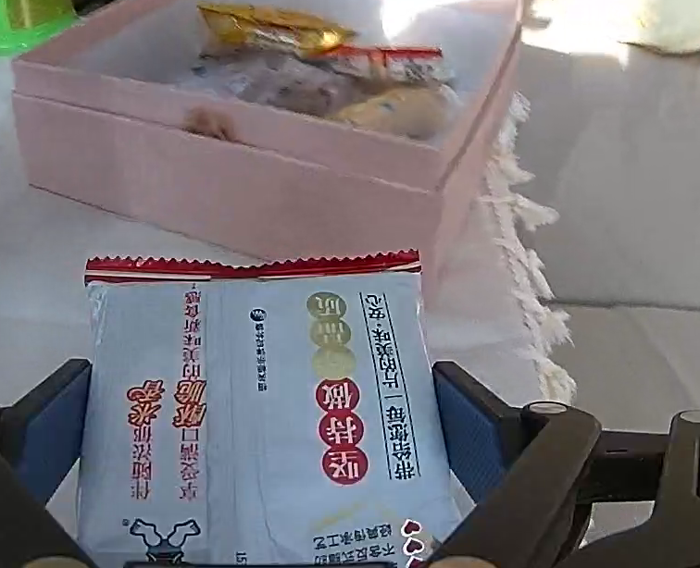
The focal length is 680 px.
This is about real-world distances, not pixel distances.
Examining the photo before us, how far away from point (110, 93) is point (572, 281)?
0.988 ft

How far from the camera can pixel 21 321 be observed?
23.9 cm

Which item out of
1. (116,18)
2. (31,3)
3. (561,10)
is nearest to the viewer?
(116,18)

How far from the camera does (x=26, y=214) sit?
0.289 metres

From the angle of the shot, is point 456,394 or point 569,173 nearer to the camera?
point 456,394

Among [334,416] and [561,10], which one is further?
[561,10]

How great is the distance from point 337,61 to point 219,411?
26.4 cm

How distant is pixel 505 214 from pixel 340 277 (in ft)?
0.616

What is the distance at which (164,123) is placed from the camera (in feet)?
0.839

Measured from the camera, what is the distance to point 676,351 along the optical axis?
0.379 metres

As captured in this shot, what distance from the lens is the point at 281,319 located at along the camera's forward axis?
136 mm

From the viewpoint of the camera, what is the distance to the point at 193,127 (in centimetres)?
25.1

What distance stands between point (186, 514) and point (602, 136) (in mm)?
526

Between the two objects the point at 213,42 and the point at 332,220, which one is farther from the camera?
the point at 213,42

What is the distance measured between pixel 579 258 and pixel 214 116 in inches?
11.20

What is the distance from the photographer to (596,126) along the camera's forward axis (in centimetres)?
56.1

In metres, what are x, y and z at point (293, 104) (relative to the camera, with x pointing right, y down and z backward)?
(-0.026, -0.084, -0.319)

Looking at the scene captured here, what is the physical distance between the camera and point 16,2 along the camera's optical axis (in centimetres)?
41.5

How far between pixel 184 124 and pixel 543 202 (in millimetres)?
303

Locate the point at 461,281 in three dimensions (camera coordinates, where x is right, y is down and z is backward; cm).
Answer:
(4.5, 0.0, -27.7)

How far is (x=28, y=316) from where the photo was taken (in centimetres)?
24.1

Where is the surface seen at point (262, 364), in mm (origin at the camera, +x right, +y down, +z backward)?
(-16, 15, -128)

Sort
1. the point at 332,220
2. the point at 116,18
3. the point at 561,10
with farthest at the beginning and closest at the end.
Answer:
the point at 561,10 → the point at 116,18 → the point at 332,220
